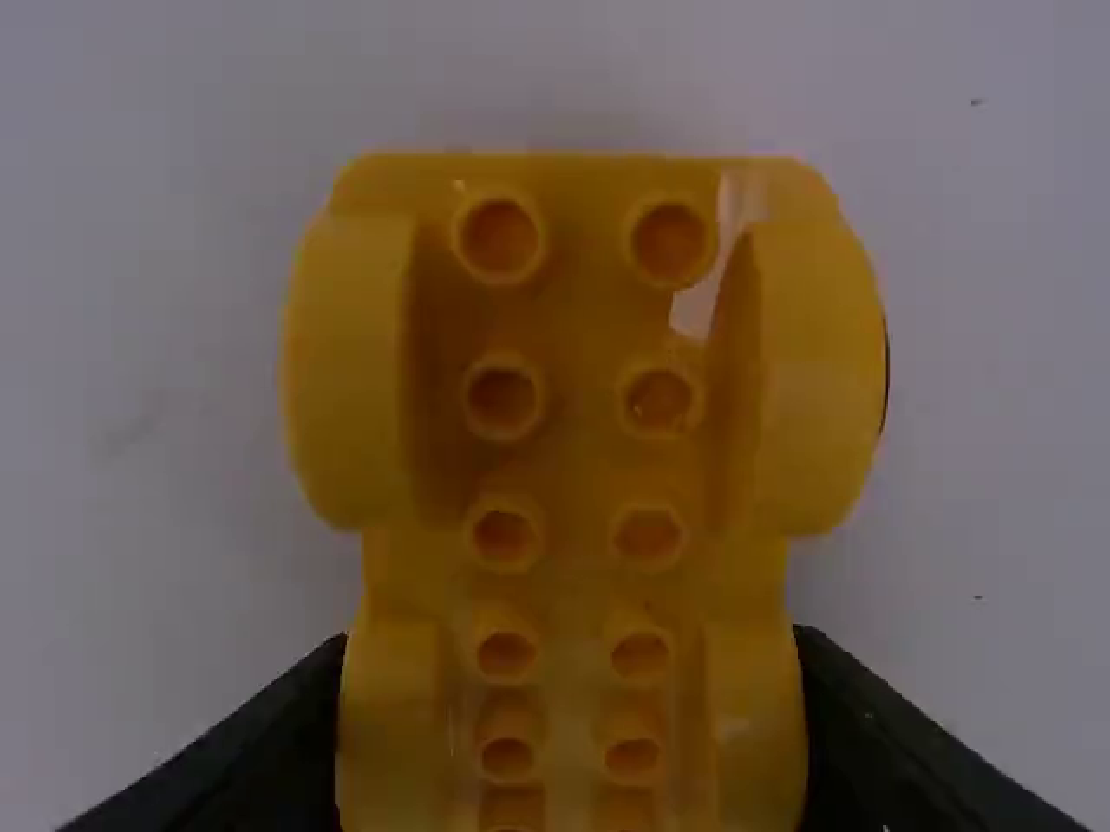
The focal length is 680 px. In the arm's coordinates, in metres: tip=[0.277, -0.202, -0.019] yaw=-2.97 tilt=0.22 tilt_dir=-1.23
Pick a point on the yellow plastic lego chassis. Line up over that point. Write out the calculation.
Yellow plastic lego chassis: at (573, 328)
Going straight down, the gripper lands at: (573, 668)
Gap right in the image ≈ 0.000 m
Gap up in the image ≈ 0.050 m
Image right, in the arm's axes = (cos(yaw), sin(yaw)) = (cos(-2.97), sin(-2.97)) = (-0.985, -0.171)
Image up, in the arm's axes = (-sin(yaw), cos(yaw)) = (0.171, -0.985)
Move = gap right × image right + gap up × image up = 0.000 × (-0.985, -0.171) + 0.050 × (0.171, -0.985) = (0.009, -0.049) m
Target = tip + move = (0.277, -0.202) + (0.009, -0.049) = (0.286, -0.251) m
Length of the move = √(0.009² + (-0.049)²) = 0.050 m
Lined up to begin with (within 0.02 m)? 0.050 ≥ 0.02, so no
